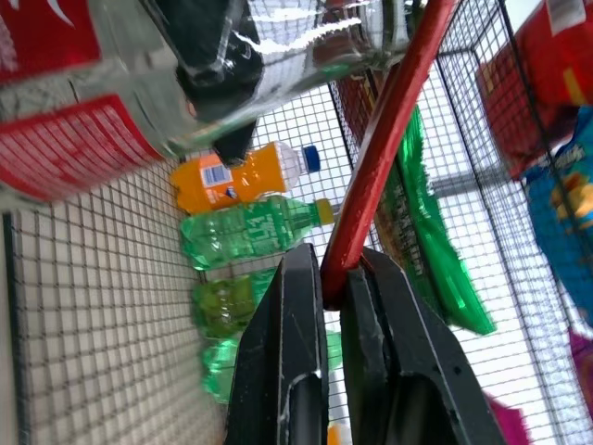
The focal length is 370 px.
**Question:** Can you tell me whether the spot at (60, 420) or the spot at (460, 114) is closer to the camera?
**Answer:** spot at (60, 420)

**Question:** Can you tell me whether the spot at (337, 295) or the spot at (520, 358) is closer to the camera?
**Answer:** spot at (337, 295)

**Question:** Can you tell me whether the spot at (506, 230) or the spot at (417, 228) is closer to the camera?
**Answer:** spot at (417, 228)

